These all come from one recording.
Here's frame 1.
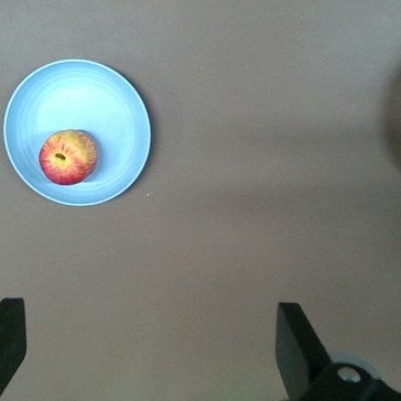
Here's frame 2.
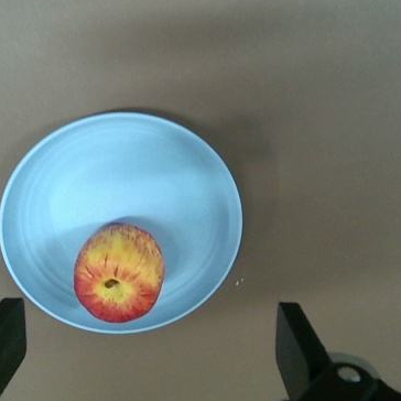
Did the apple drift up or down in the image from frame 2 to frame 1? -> up
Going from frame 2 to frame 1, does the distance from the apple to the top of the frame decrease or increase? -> decrease
